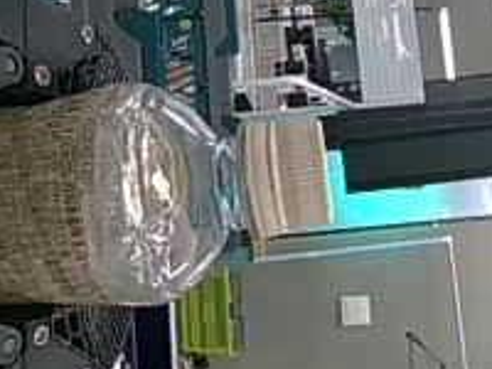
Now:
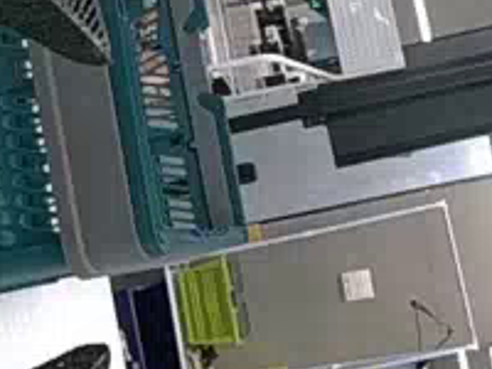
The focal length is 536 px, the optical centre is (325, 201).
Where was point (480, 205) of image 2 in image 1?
[486, 244]
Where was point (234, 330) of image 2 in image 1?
[229, 342]
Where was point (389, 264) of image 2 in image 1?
[389, 293]
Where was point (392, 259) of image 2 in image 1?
[392, 288]
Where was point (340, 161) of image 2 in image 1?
[352, 187]
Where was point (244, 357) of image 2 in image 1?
out of view
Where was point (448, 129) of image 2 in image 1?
[461, 167]
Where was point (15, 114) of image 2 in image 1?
moved
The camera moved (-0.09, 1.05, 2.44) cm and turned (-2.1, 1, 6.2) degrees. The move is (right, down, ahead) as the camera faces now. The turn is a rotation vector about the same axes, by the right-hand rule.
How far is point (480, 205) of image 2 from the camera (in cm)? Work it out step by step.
Same point in image 1: (486, 244)
Lens distortion: small
With the camera's turn undone = (486, 244) rotated by (2.1, -1, -6.2) degrees = (478, 207)
Shift in x = 478 - 480 = -2 px, too small to triangulate
Depth ≈ 231.5 cm
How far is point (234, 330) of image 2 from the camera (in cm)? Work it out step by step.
Same point in image 1: (229, 342)
Lens distortion: small
With the camera's turn undone = (229, 342) rotated by (2.1, -1, -6.2) degrees = (235, 332)
Shift in y = 332 - 330 = 2 px, too small to triangulate
Depth ≈ 202.2 cm
